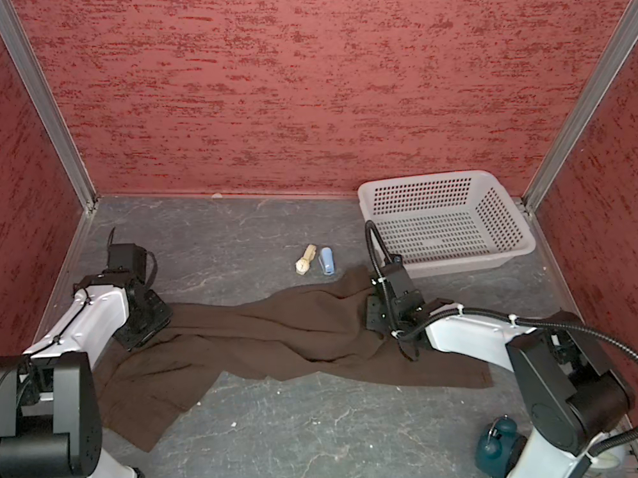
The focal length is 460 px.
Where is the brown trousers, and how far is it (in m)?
(319, 327), 0.964 m
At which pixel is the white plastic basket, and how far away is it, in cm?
(440, 224), 117.9 cm
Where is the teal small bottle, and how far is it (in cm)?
(493, 451), 76.1 cm
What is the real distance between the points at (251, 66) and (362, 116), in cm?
27.9
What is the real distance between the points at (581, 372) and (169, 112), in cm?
93.0
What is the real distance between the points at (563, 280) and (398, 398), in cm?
56.0
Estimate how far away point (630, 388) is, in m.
0.501
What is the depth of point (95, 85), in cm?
101.8
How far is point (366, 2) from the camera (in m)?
0.871
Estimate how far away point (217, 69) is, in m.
0.980
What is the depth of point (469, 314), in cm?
63.9
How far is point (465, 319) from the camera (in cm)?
63.7
